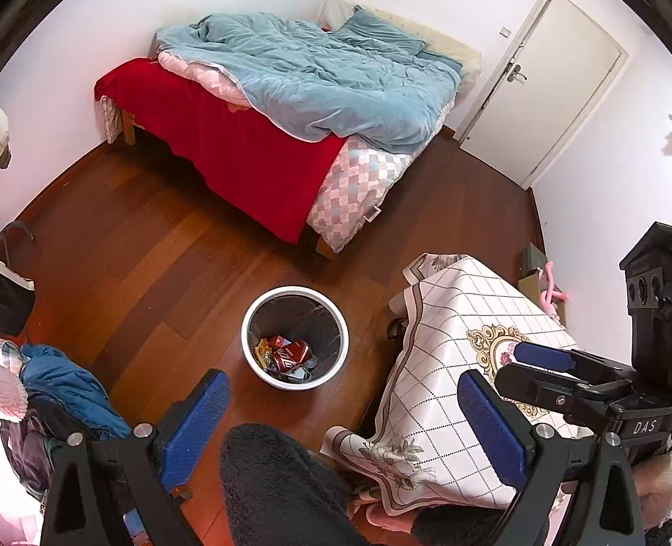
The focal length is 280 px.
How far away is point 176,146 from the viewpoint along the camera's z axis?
3.092 ft

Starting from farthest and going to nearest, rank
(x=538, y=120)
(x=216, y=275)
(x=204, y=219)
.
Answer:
(x=538, y=120), (x=204, y=219), (x=216, y=275)

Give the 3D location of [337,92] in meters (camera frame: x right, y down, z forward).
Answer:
(0.000, -0.492, 0.650)

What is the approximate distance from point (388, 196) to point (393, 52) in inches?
51.63

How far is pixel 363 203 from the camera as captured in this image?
2.577ft

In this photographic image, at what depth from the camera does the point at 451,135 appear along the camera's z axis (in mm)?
2374

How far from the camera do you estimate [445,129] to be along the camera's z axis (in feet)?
7.705

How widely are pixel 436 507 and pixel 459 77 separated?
8.053 ft

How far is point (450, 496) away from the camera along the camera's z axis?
0.368 metres

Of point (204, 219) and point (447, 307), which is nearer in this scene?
point (447, 307)

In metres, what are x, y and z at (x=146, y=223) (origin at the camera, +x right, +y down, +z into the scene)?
(-0.799, -0.221, 0.971)

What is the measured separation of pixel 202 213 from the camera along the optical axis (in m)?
1.073

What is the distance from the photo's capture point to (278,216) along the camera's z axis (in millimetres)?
945

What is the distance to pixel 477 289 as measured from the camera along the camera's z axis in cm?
63.7

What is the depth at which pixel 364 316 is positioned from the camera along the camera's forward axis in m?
1.022

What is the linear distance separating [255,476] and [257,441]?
60mm

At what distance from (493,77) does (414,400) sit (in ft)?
8.655

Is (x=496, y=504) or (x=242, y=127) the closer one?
(x=496, y=504)

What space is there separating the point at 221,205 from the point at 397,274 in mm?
817

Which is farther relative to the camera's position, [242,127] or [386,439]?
[242,127]

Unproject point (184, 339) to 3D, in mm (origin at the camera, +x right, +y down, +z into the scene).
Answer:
(-490, 208, 790)

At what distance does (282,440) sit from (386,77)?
156.7cm

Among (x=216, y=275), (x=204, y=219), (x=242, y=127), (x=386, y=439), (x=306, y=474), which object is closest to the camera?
(x=306, y=474)
